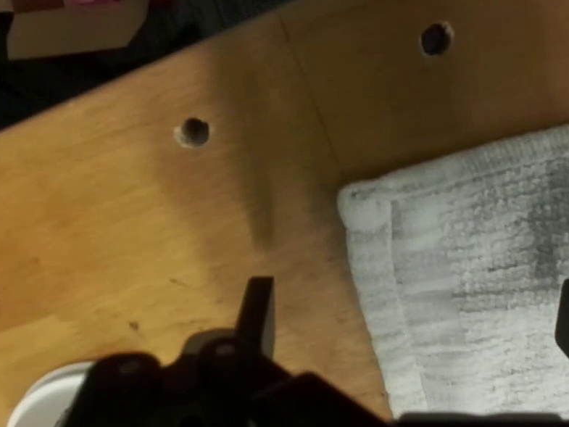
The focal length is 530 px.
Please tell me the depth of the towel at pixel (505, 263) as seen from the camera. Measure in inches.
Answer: About 7.1 in.
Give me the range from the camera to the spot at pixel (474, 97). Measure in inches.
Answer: About 6.4 in.
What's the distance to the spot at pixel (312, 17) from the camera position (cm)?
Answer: About 15.8 cm.
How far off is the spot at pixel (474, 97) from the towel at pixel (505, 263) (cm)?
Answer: About 6.0 cm.
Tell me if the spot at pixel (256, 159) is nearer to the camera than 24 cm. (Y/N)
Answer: Y.
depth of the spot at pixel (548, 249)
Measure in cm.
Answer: About 17.5 cm.
